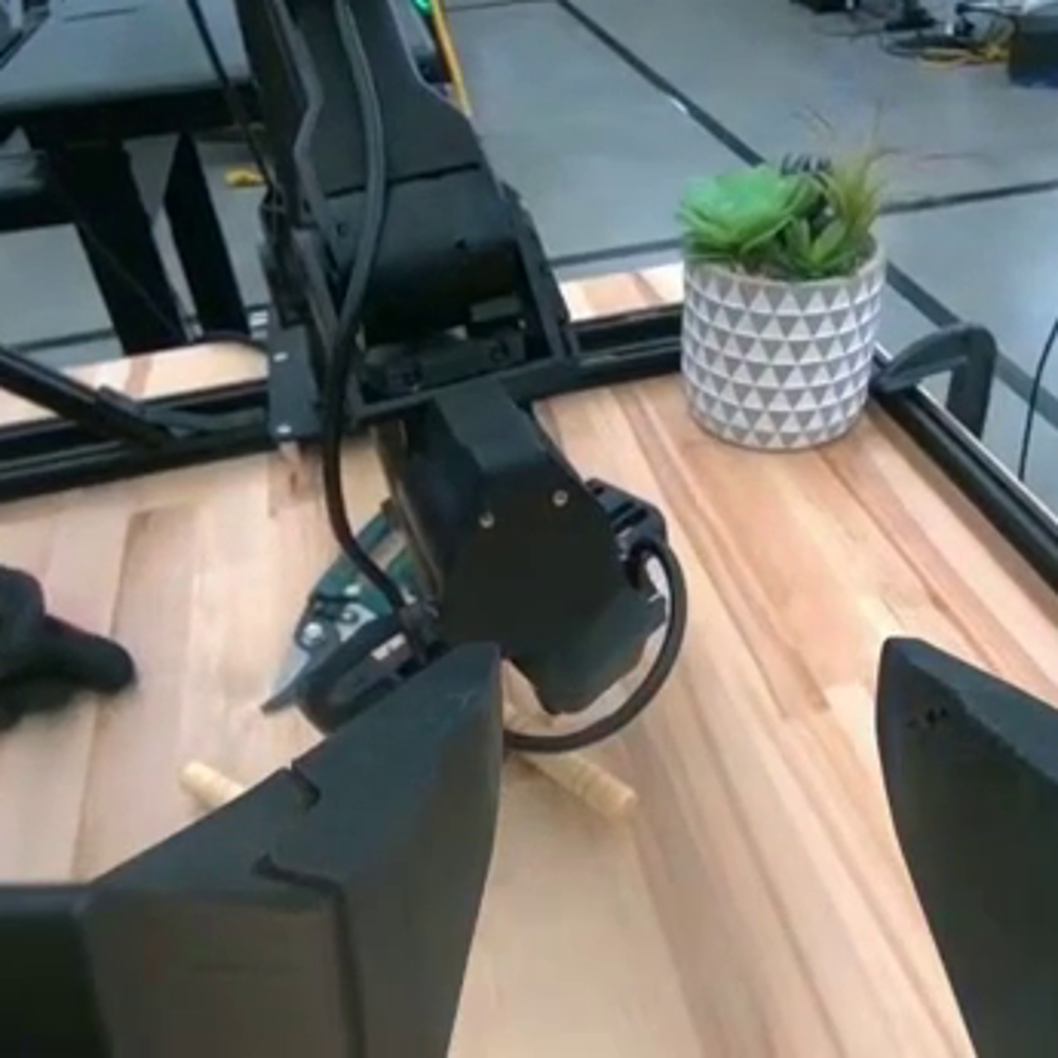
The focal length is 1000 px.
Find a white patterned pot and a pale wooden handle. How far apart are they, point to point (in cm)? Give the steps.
White patterned pot: pixel (777, 338), depth ≈ 62.6 cm
Pale wooden handle: pixel (571, 771), depth ≈ 46.3 cm
Offset in the image plane ≈ 26.1 cm
Depth offset = 62.6 - 46.3 = 16.3 cm
Straight-line distance = √(offset in the image plane² + depth offset²) = √(26.1² + 16.3²) = 30.8 cm
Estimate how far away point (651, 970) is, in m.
0.403
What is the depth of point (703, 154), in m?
3.649
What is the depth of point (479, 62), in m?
4.794
